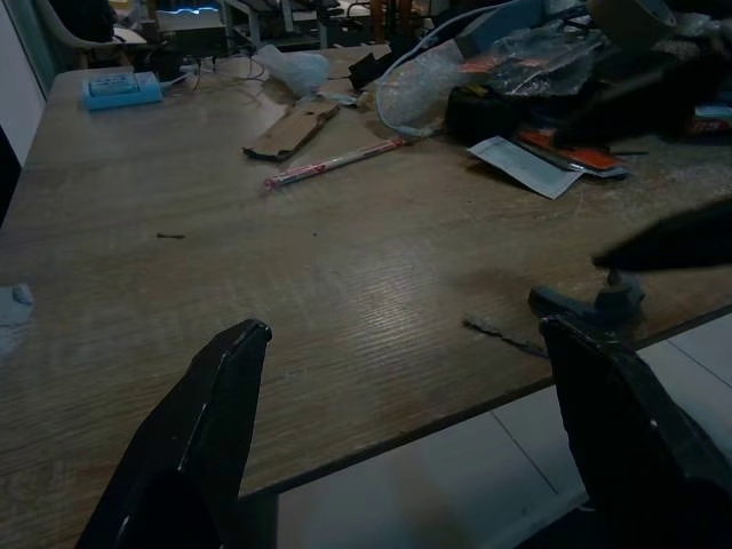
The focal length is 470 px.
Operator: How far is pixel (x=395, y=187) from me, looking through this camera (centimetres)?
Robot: 35.2
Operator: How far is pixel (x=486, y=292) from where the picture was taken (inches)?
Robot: 9.9
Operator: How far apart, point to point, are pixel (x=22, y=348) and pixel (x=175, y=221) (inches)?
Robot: 4.6
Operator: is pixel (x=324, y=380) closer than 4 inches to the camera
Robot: No
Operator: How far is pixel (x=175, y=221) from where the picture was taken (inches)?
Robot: 11.8
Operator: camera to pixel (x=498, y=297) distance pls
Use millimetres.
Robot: 248
